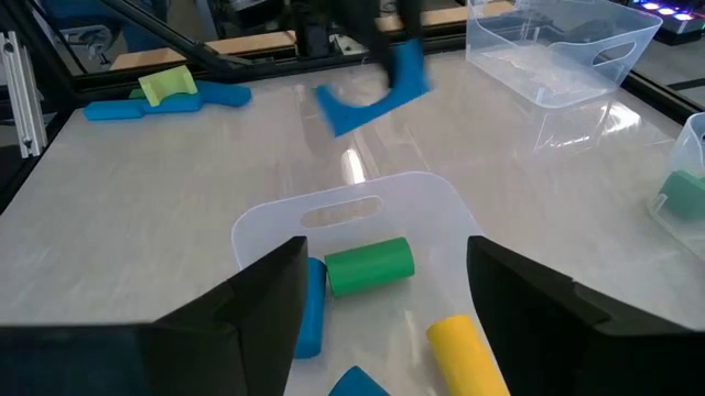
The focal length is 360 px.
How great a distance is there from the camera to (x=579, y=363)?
6.1cm

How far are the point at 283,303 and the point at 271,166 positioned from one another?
315 millimetres

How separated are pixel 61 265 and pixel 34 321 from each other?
0.052m

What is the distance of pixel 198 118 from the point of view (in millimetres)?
458

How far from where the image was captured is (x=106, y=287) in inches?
11.16

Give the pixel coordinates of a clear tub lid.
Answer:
[364, 215]

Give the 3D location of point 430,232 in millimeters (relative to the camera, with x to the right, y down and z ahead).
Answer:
(58, 26, 265)

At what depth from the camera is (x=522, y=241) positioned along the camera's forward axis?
291 millimetres

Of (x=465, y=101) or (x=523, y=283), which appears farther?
(x=465, y=101)

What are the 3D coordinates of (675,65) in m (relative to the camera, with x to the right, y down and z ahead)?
(1.953, -0.797, 2.133)

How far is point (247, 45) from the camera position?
0.575 metres

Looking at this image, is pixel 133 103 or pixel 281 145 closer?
pixel 281 145

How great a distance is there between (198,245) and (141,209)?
8.6 cm

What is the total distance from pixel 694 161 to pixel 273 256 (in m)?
0.322

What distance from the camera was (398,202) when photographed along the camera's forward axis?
9.66 inches

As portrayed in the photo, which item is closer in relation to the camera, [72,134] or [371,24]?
[371,24]

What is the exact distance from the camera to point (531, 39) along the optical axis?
1.800ft

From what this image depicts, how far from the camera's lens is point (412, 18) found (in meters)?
0.209
